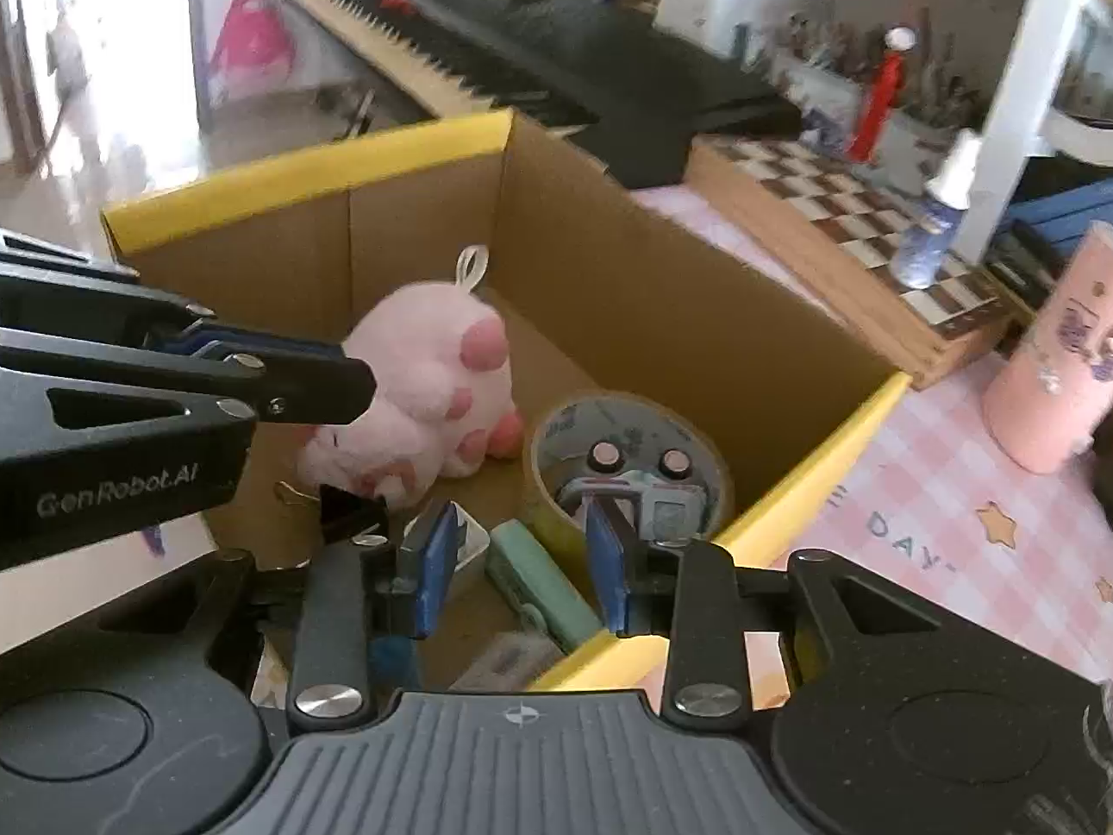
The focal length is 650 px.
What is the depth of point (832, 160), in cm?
55.4
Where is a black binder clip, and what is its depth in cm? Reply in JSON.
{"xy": [352, 508], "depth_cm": 22.9}
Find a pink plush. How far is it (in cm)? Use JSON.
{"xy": [429, 374], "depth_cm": 24.8}
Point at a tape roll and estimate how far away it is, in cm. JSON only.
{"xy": [550, 435], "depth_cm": 26.7}
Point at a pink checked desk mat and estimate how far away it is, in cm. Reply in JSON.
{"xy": [972, 547], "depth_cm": 29.0}
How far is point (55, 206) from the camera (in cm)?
178.9
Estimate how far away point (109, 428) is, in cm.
8.2
